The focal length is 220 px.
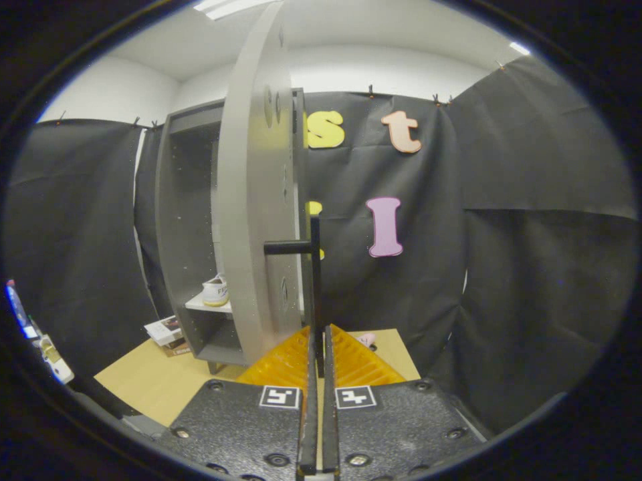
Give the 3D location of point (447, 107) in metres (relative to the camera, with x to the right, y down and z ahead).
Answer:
(0.725, -0.873, 0.816)

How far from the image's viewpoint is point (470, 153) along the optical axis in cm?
76.1

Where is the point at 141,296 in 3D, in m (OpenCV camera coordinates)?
(-1.069, 0.383, 0.898)

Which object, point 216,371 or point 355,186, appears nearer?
point 216,371

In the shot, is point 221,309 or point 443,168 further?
point 443,168

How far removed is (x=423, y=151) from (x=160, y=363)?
5.238ft

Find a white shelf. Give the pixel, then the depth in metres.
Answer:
(199,304), 0.500 metres

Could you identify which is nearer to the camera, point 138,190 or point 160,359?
point 160,359

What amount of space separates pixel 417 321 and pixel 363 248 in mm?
545

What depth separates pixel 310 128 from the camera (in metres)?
0.897

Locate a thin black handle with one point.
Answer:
(315, 267)

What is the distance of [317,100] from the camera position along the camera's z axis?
897 millimetres

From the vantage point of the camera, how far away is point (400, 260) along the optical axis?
37.79 inches

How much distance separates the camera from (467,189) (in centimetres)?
82.6

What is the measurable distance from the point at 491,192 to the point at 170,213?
116.1 centimetres

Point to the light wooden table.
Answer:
(150,384)

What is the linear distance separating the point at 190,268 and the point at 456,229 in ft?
3.643

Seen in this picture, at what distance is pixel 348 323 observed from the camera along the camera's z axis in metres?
1.009

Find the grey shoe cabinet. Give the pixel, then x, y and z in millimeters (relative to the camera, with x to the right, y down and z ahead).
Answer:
[177,220], at (-412, -67, 519)

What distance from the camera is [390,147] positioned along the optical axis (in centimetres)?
91.4

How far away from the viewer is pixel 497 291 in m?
0.653
